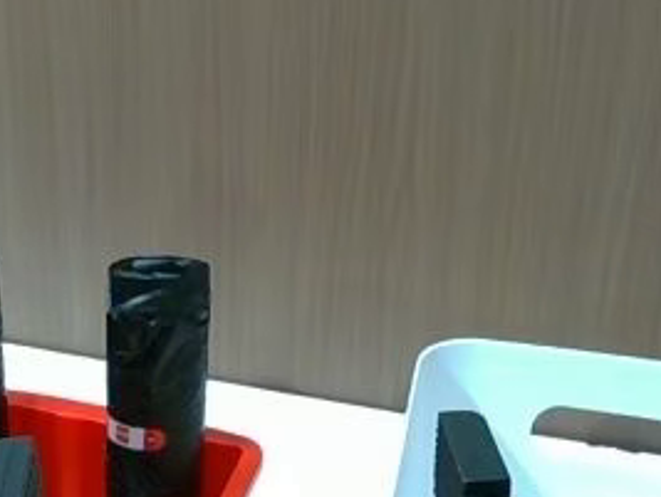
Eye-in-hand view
Operator: How far from the camera would you say pixel 137,55 is? Answer in m. Digits only.
Robot: 0.581
Operator: Compare pixel 115,285 with pixel 129,82: which one is closer to the camera?
Robot: pixel 115,285
Operator: Not the pixel distance, the real one: how far is pixel 436,139 from pixel 115,285? Answer in m. Digits only.
Robot: 0.223
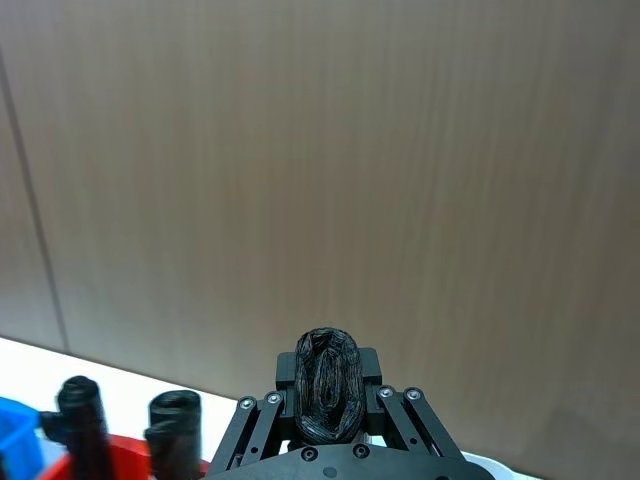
Operator: How far from the camera would you say pixel 471,103 is? Answer in m. Digits only.
Robot: 0.348
Operator: Compare pixel 542,196 with pixel 50,60: which one is closer to the camera?
Robot: pixel 542,196
Operator: Not the pixel distance, the real one: how far is pixel 100,39 from pixel 395,285? Answer in m. Digits only.
Robot: 0.434
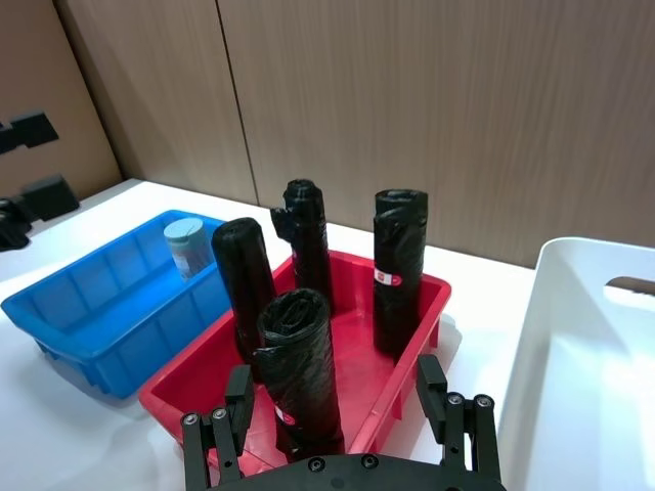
Operator: How far from the camera would you say pixel 175,98 is? Answer in m. Digits only.
Robot: 0.695
Operator: Compare pixel 245,394 with pixel 150,233: which one is closer to the camera?
Robot: pixel 245,394
Operator: Not the pixel distance, the real one: how far is pixel 176,54 from pixel 374,366? Answer in m. Digits only.
Robot: 0.570
